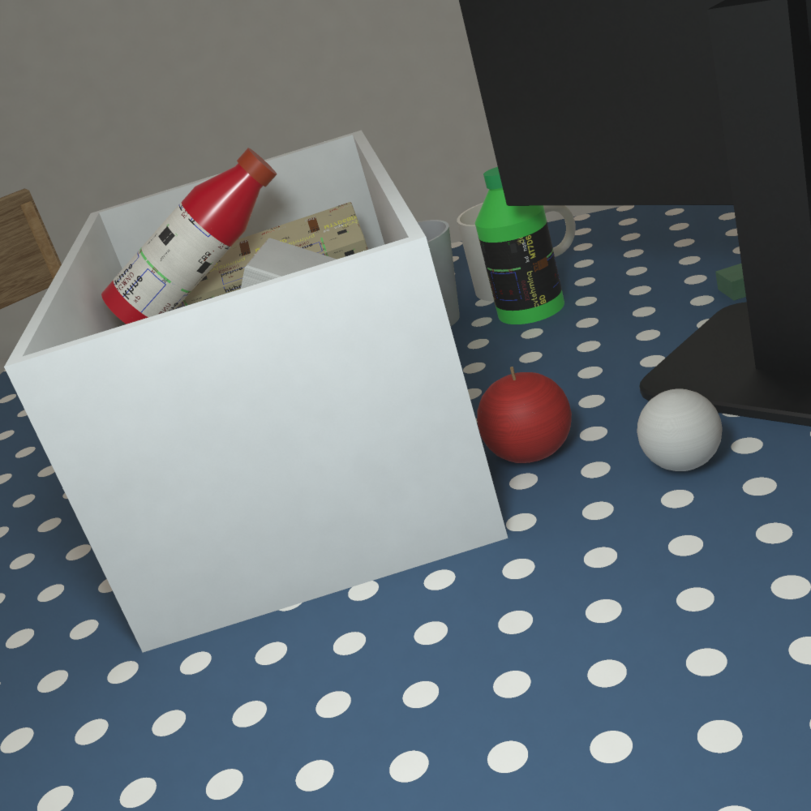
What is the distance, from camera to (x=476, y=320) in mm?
1069

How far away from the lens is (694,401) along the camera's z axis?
701mm

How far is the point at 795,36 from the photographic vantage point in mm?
665

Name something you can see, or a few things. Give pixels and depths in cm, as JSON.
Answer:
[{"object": "bottle", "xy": [517, 257], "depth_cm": 99.6}]

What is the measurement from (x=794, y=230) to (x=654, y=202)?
5.05 inches

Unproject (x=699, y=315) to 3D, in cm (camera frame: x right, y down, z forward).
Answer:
(26.4, -8.1, 93.8)

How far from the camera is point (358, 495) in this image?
0.682 metres

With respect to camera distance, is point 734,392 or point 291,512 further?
point 734,392

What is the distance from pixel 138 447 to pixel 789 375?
47.6 cm

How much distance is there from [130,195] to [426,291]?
3.482 metres

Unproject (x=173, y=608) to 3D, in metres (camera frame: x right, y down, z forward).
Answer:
(-0.155, 0.136, 0.697)

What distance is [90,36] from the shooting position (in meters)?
3.623

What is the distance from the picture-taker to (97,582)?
0.807 metres

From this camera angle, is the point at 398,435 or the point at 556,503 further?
the point at 556,503

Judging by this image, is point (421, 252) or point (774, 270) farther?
point (774, 270)

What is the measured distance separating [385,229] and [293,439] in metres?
0.287

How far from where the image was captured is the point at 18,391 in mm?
621

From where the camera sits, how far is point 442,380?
25.86 inches
